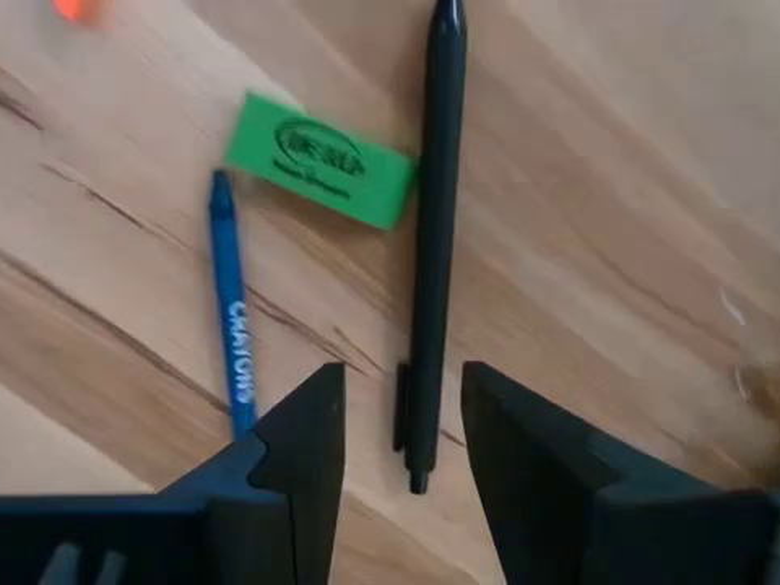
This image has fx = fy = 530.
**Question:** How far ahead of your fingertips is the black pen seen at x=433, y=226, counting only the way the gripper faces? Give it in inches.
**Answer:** 1.8 in

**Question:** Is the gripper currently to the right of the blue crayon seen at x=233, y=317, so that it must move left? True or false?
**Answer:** True

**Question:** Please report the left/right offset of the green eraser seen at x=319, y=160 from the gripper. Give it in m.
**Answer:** Left: 0.021 m

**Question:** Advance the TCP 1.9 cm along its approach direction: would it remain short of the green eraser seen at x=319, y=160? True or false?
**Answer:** True

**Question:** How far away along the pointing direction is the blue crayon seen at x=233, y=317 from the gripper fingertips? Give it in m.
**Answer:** 0.048 m

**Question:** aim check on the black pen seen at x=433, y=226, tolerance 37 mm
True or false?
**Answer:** True

